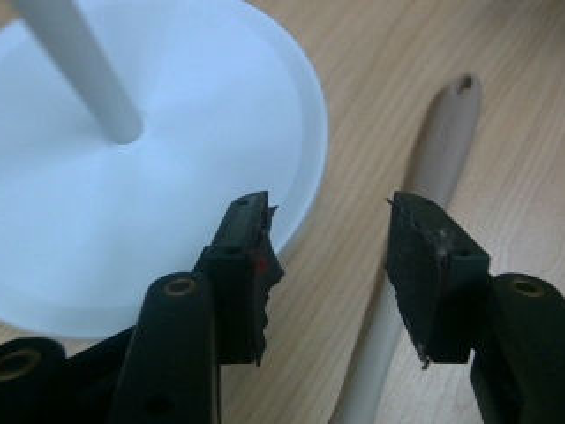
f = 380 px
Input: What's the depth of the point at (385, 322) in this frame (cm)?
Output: Depth: 17.3 centimetres.
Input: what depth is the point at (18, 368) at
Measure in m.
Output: Close to 0.057 metres.
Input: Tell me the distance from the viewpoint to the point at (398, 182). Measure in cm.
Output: Roughly 19.9 centimetres from the viewpoint.
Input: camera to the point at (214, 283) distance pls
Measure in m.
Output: Depth: 0.077 metres.
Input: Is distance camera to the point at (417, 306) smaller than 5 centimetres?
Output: No.
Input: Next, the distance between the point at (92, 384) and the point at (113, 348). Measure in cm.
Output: That's roughly 0.6 centimetres.
